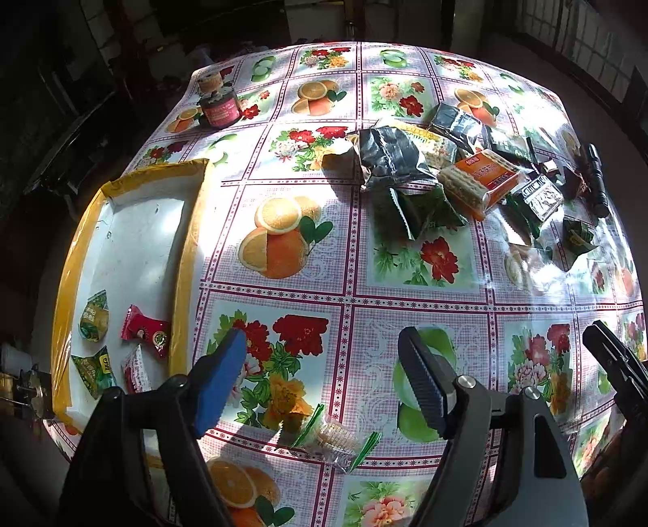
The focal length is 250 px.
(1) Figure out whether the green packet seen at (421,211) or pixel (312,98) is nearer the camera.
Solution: The green packet seen at (421,211).
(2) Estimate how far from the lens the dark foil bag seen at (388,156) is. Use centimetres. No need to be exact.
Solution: 21 centimetres.
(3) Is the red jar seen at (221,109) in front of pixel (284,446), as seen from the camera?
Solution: No.
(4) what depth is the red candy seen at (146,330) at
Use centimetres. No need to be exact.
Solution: 17 centimetres.
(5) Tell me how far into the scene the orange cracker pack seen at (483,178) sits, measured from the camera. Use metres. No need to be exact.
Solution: 0.20 metres.
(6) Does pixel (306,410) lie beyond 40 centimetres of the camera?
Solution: No.
